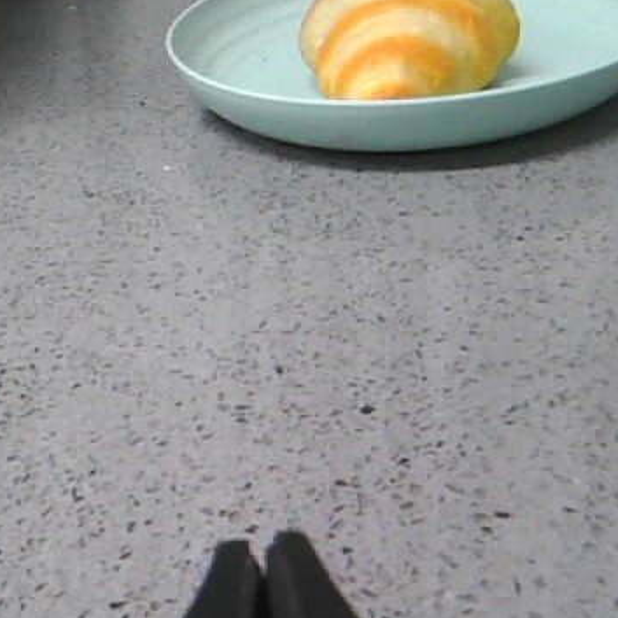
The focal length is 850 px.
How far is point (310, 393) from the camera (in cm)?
21.2
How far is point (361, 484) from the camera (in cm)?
18.7
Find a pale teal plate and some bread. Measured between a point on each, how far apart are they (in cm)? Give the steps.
Pale teal plate: at (596, 23), depth ≈ 36.9 cm
Bread: at (393, 32), depth ≈ 30.4 cm
Difference in the image plane ≈ 10.0 cm
Depth difference = 36.9 - 30.4 = 6.5 cm
Total distance = √(difference in the image plane² + depth difference²) = √(10.0² + 6.5²) = 11.9 cm
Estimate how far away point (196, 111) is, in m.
0.366
